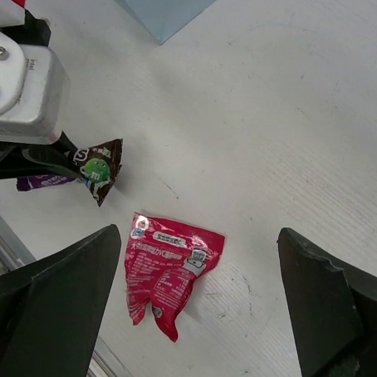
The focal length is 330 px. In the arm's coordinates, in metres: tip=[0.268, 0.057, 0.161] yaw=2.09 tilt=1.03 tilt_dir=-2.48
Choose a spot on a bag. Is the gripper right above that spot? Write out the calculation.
Bag: at (164, 11)
Going straight down, the gripper lands at: (242, 237)
Offset right in the picture ≈ -0.068 m
Offset up in the picture ≈ 0.206 m
Picture right, in the arm's axes = (cos(yaw), sin(yaw)) = (cos(2.09), sin(2.09)) = (-0.496, 0.868)
Picture up, in the arm's axes = (-sin(yaw), cos(yaw)) = (-0.868, -0.496)
Move = offset right * picture right + offset up * picture up = -0.068 * (-0.496, 0.868) + 0.206 * (-0.868, -0.496) = (-0.145, -0.161) m
Target = tip + move = (0.268, 0.057) + (-0.145, -0.161) = (0.123, -0.104) m
Length of the move = sqrt((-0.145)^2 + (-0.161)^2) = 0.217 m
Lined up (within 0.02 m)? 0.217 >= 0.02, so no
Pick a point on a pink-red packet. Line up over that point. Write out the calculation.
Pink-red packet: at (166, 273)
Going straight down, the gripper lands at: (242, 237)
Offset right in the picture ≈ -0.063 m
Offset up in the picture ≈ -0.032 m
Picture right, in the arm's axes = (cos(yaw), sin(yaw)) = (cos(2.09), sin(2.09)) = (-0.496, 0.868)
Picture up, in the arm's axes = (-sin(yaw), cos(yaw)) = (-0.868, -0.496)
Move = offset right * picture right + offset up * picture up = -0.063 * (-0.496, 0.868) + (-0.032) * (-0.868, -0.496) = (0.059, -0.039) m
Target = tip + move = (0.268, 0.057) + (0.059, -0.039) = (0.327, 0.018) m
Length of the move = sqrt(0.059^2 + (-0.039)^2) = 0.071 m
Lined up to begin with (within 0.02 m)? 0.071 >= 0.02, so no
